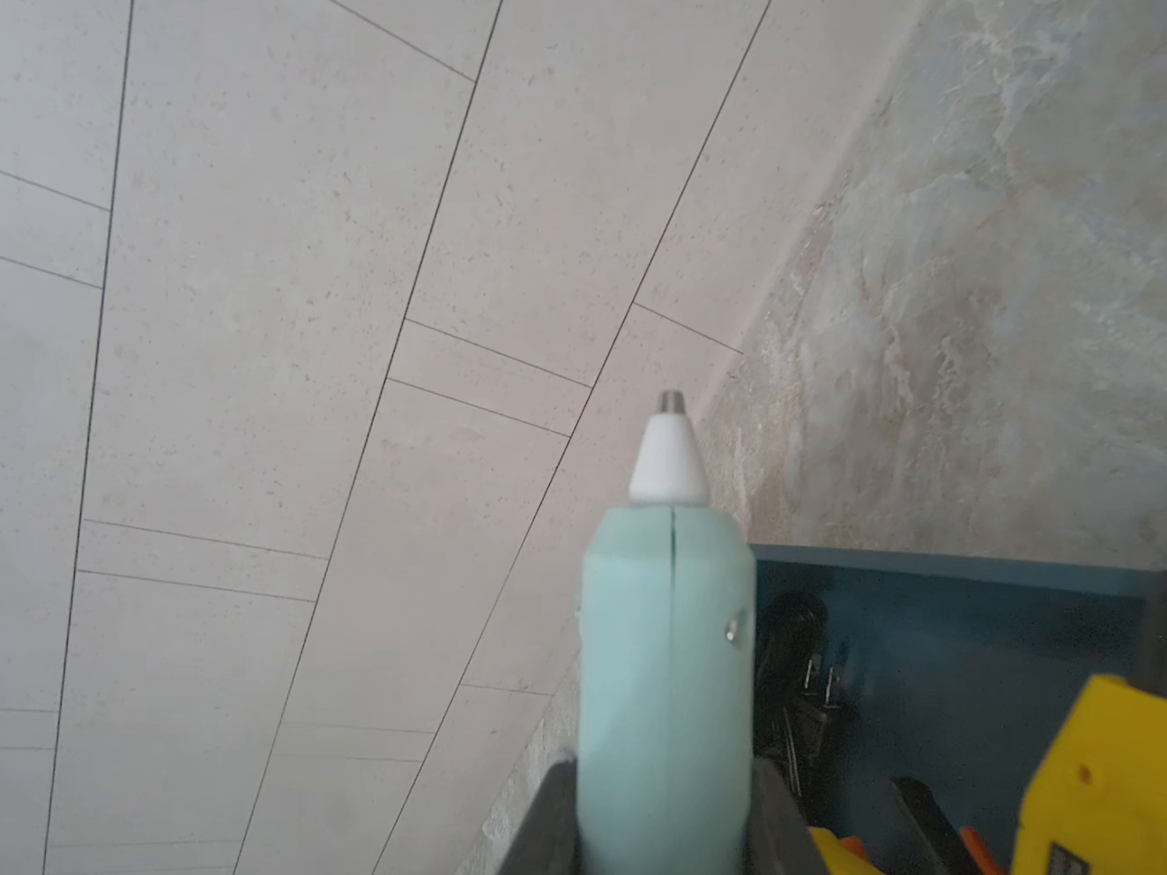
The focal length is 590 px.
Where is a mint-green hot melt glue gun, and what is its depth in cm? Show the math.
Position in the image: (667, 639)
Edges: (579, 667), (753, 670)
Size in the image = √((753 − 579)² + (670 − 667)²) = 174 px
Actual size ≈ 2.2 cm
Distance = focal length × actual size ÷ size in the image = 590 × 2.2 ÷ 174 = 7.5 cm
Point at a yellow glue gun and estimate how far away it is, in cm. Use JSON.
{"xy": [1139, 802], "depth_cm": 9.2}
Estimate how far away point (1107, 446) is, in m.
0.193
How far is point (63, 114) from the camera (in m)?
0.250
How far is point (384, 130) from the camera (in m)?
0.286
